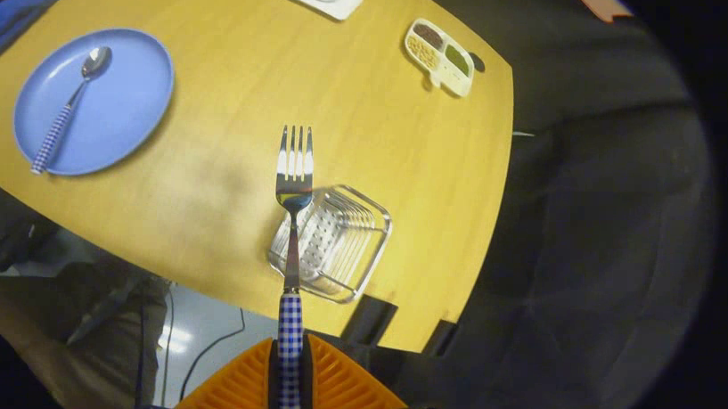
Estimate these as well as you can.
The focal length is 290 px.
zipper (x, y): not visible
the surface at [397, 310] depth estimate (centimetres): 40.0
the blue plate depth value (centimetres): 21.9
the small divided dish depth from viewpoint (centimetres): 45.8
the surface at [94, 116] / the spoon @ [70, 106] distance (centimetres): 4.0
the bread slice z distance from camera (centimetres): bread slice not visible
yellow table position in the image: [249, 70]
